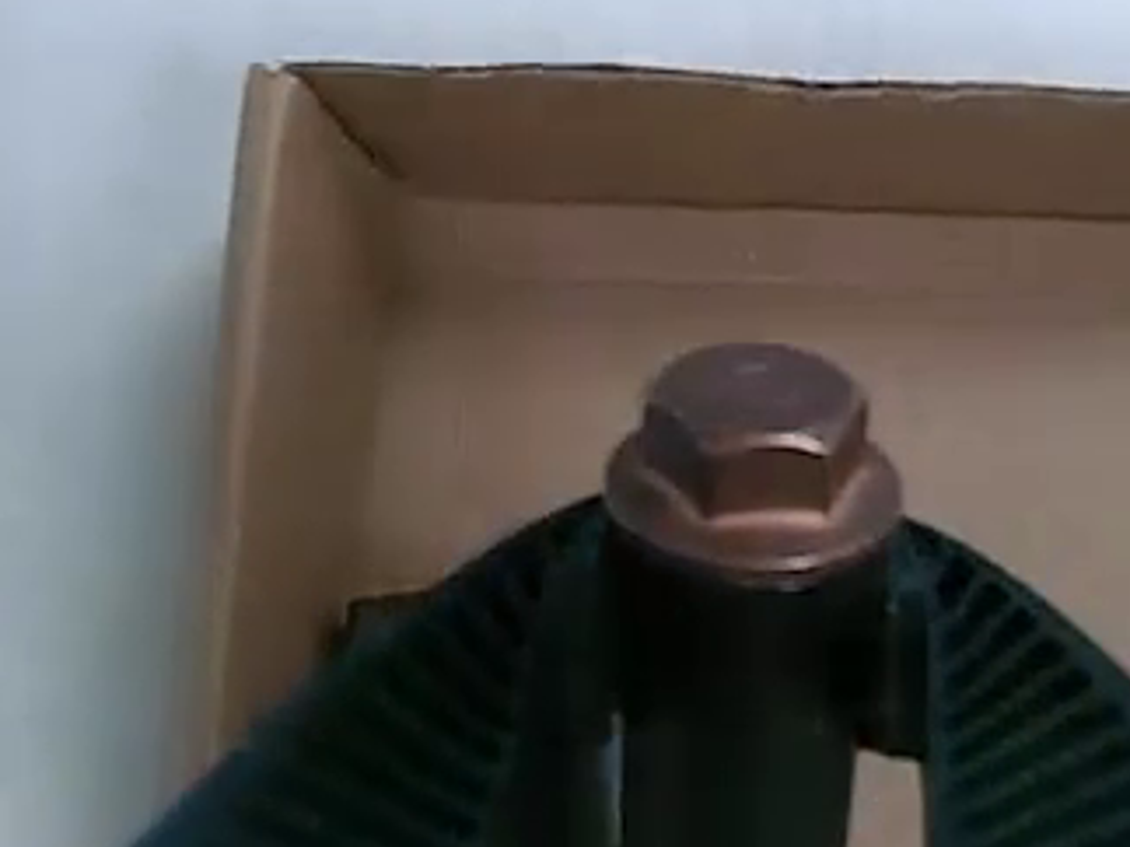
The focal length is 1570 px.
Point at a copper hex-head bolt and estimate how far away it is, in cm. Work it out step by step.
Pixel: (753, 477)
Edge pixels: (610, 462), (890, 462)
Span in the image = 890 - 610 = 280 px
Actual span ~ 2.2 cm
Depth = focal length * actual span / span in the image = 1570 * 2.2 / 280 = 12.3 cm
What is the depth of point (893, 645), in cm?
12.0
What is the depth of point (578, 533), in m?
0.12
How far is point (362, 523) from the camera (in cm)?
19.7
